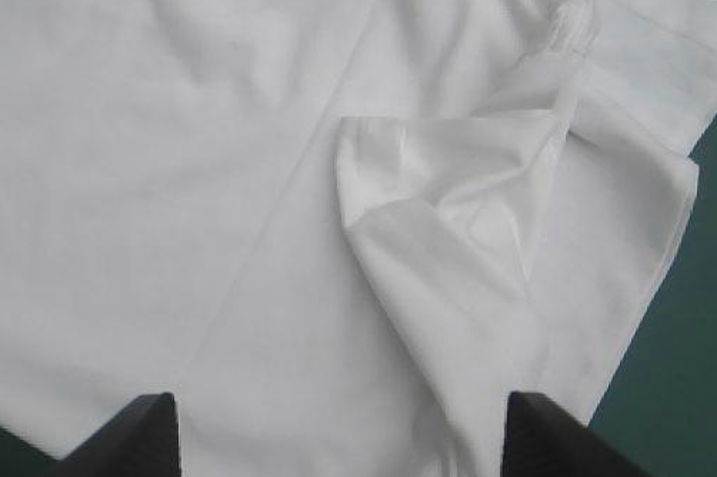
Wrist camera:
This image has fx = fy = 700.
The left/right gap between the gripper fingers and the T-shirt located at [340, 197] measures 4 millimetres right.
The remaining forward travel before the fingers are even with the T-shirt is 196 millimetres.
